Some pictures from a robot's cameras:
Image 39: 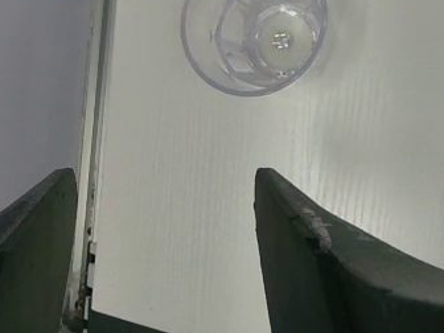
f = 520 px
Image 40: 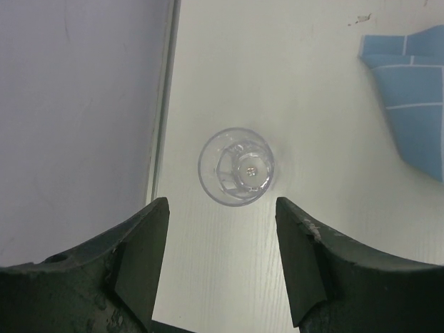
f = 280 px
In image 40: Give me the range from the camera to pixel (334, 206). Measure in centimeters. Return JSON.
{"estimate_cm": 33.8}
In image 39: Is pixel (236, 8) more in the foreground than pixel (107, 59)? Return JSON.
{"estimate": true}
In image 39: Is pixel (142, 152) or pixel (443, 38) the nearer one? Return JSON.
{"estimate": "pixel (443, 38)"}
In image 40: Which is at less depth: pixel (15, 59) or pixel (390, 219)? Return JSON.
{"estimate": "pixel (15, 59)"}
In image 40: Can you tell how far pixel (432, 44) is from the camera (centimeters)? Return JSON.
{"estimate_cm": 31.2}
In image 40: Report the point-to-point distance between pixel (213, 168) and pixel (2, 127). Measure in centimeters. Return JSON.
{"estimate_cm": 21.5}
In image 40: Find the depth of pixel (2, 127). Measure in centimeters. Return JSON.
{"estimate_cm": 26.7}
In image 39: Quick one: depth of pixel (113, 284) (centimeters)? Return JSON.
{"estimate_cm": 43.3}
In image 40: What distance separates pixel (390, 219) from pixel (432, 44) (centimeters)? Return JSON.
{"estimate_cm": 20.7}
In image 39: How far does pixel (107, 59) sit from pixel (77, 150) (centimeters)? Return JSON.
{"estimate_cm": 9.1}
